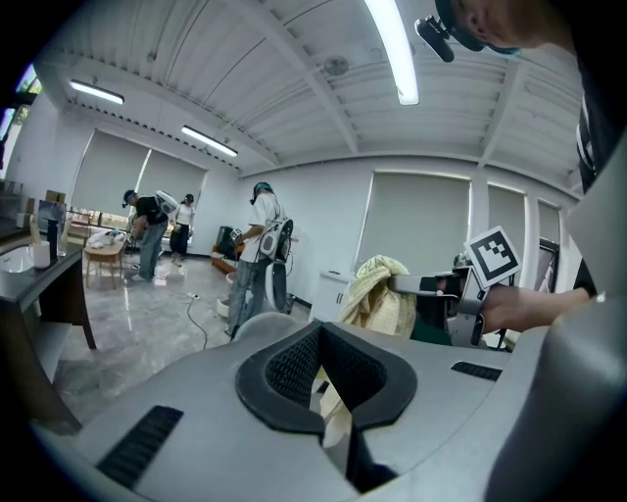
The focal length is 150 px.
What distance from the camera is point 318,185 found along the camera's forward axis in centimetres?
264.9

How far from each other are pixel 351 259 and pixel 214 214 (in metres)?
3.916

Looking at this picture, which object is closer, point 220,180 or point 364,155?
point 364,155

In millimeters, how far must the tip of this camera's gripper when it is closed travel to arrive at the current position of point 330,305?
1734

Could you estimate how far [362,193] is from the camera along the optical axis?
2.252 m

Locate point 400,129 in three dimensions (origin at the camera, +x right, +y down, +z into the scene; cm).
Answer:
(114.4, -164.7, 152.8)

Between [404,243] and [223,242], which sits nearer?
[404,243]

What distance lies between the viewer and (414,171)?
186.8 cm

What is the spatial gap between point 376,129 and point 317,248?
205.3cm

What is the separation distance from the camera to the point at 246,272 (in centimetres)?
118.7

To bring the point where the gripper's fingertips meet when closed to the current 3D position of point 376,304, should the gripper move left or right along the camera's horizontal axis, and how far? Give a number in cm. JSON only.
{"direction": "right", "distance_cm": 8.4}

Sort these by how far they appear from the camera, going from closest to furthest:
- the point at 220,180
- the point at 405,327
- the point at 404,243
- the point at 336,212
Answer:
1. the point at 405,327
2. the point at 404,243
3. the point at 336,212
4. the point at 220,180

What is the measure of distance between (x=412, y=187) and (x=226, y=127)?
10.400 feet

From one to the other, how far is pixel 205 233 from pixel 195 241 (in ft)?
1.136

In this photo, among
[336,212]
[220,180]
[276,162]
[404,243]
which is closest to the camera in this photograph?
[404,243]

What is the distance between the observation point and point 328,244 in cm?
243.2

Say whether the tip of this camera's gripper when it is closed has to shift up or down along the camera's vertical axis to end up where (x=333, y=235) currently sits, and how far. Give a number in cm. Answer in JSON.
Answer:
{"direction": "up", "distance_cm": 29.2}

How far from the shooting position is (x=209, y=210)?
3.558 meters

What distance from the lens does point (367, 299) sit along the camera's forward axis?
20.6 cm

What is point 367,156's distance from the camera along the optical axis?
88.66 inches

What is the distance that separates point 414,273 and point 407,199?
108.1 cm

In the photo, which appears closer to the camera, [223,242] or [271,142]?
[271,142]

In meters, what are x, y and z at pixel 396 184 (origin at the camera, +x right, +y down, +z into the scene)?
(1.246, -1.023, 2.037)

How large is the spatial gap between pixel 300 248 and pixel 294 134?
2017mm

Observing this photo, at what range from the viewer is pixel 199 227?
342.6cm

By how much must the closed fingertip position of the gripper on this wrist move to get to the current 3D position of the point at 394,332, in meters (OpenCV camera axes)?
(0.109, 0.070, 0.080)

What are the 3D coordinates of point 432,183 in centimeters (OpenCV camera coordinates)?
(173.0, -99.2, 176.4)
